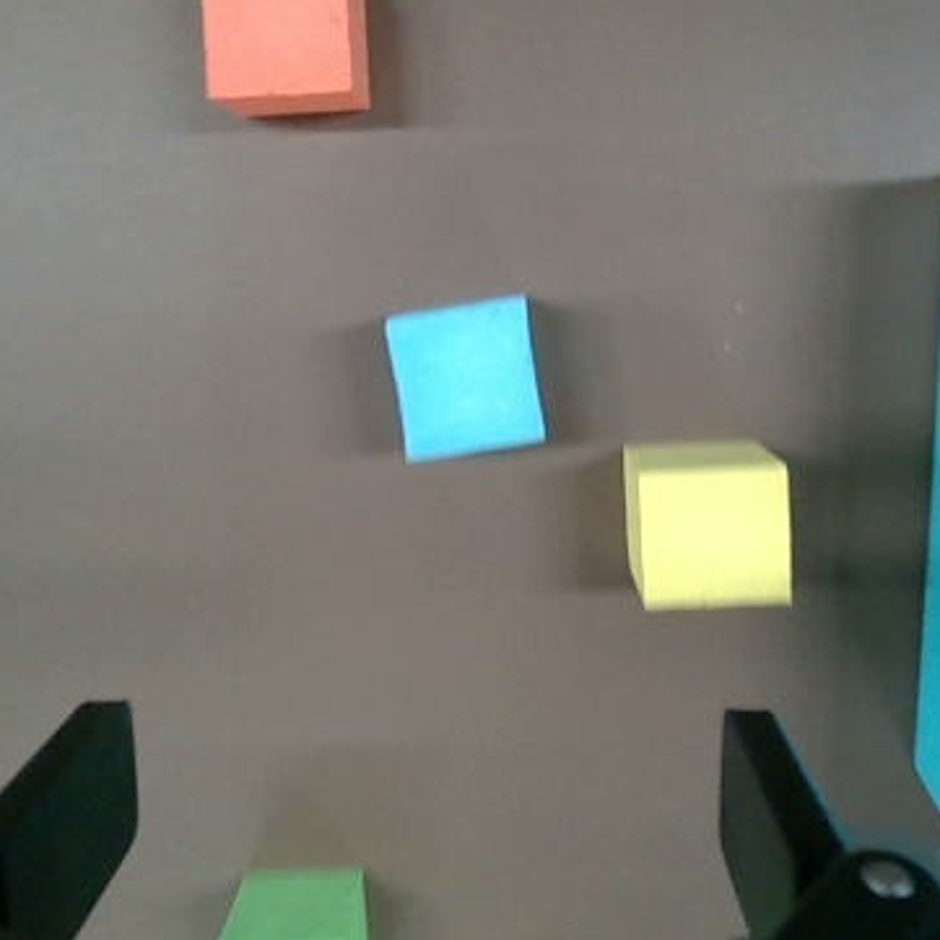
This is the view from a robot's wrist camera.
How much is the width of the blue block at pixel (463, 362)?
5.7 centimeters
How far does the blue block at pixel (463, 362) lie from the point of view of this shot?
42.2 centimeters
